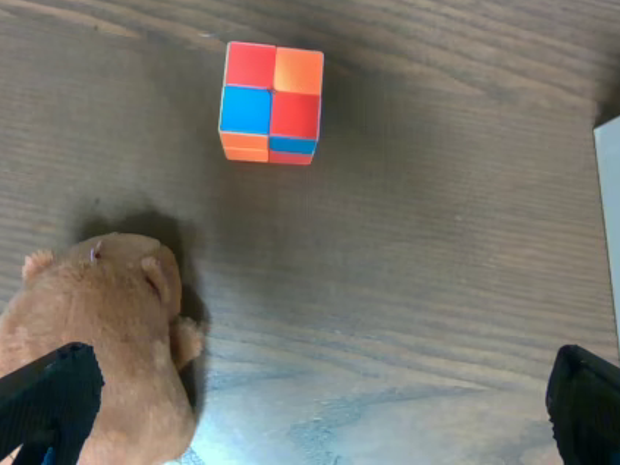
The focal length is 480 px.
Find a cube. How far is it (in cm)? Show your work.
Position in the image: (273, 81)
Edges: (222, 100), (320, 107)
Size in the image = √((320 − 222)² + (107 − 100)²) = 98 px
True size ≈ 4.9 cm
Distance from the camera = focal length × true size ÷ size in the image = 480 × 4.9 ÷ 98 = 24.0 cm
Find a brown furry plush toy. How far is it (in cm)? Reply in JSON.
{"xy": [97, 298], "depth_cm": 18.9}
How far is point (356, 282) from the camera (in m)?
0.277
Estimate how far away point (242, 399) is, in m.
0.258
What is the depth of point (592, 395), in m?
0.078
